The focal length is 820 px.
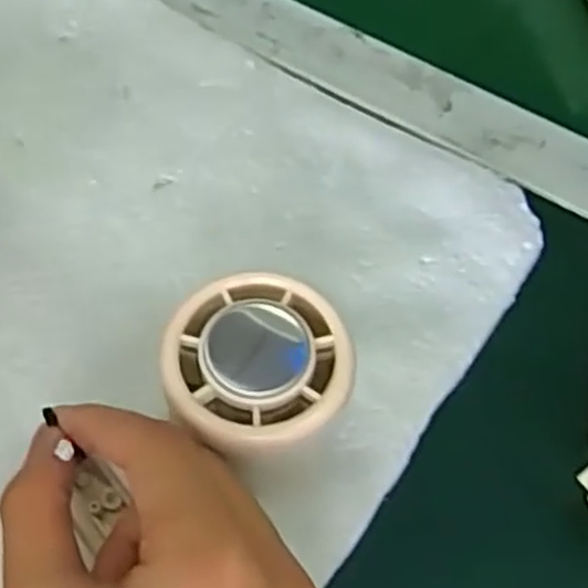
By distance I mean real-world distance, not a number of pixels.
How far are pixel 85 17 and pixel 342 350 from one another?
9.01 inches

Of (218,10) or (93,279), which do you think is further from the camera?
(218,10)

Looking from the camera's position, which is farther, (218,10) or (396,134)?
(218,10)

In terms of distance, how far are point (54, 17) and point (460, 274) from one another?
216 millimetres

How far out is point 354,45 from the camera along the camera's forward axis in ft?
1.30

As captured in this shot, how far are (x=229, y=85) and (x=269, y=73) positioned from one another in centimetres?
2.0

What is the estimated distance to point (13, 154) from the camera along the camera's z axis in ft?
1.07

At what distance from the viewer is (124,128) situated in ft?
1.11

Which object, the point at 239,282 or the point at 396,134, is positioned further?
the point at 396,134

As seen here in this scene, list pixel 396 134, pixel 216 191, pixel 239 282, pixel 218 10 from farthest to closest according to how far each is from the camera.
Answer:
pixel 218 10
pixel 396 134
pixel 216 191
pixel 239 282

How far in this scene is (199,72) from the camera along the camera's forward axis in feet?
1.19

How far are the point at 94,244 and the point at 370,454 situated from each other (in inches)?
5.08

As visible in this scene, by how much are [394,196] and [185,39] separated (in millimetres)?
119

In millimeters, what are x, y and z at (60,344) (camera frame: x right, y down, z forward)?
(-84, 18, 284)

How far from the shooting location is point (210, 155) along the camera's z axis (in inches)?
13.34

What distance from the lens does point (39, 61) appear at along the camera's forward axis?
359mm

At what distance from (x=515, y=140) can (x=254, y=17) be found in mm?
135

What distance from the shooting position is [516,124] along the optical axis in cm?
38.0

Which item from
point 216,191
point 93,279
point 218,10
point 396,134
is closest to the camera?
point 93,279

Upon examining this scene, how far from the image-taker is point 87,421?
225 millimetres

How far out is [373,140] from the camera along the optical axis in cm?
35.8

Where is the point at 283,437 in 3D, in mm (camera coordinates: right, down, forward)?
(-3, 39, 221)

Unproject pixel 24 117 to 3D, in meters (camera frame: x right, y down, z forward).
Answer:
(-0.113, -0.073, 0.338)
